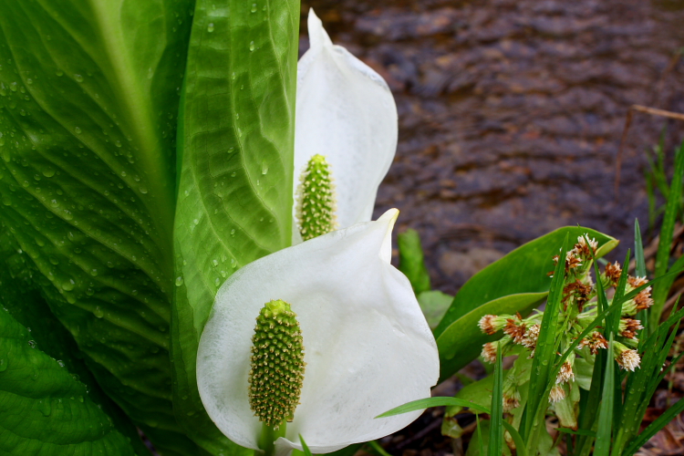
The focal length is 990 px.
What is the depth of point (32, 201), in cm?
43.1
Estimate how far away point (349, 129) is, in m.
0.536
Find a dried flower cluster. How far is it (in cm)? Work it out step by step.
Position in the image: (570, 333)
Opposite edges: (504, 391), (632, 276)
Size in pixels = √((632 − 504)² + (391 − 276)²) = 172 px
Real size ≈ 7.6 cm
Depth = focal length × real size ÷ size in pixels = 990 × 7.6 ÷ 172 = 43.7 cm
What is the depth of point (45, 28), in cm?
38.7
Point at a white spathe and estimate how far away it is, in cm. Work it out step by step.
Position in the image: (344, 124)
Opposite edges: (311, 9), (360, 221)
Size in pixels = √((360 − 311)² + (221 − 9)²) = 218 px
Real size ≈ 11.7 cm
Depth = focal length × real size ÷ size in pixels = 990 × 11.7 ÷ 218 = 53.1 cm
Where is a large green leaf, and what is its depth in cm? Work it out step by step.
Position in the image: (502, 295)
Opposite edges: (440, 349), (580, 227)
Size in pixels = √((580 − 440)² + (349 − 227)²) = 186 px
Real size ≈ 9.4 cm
Depth = focal length × real size ÷ size in pixels = 990 × 9.4 ÷ 186 = 50.0 cm
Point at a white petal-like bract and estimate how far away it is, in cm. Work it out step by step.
Position in the image: (336, 336)
Opposite edges: (202, 400), (414, 296)
Size in pixels = √((414 − 202)² + (400 − 296)²) = 236 px
Real size ≈ 10.2 cm
Depth = focal length × real size ÷ size in pixels = 990 × 10.2 ÷ 236 = 42.8 cm
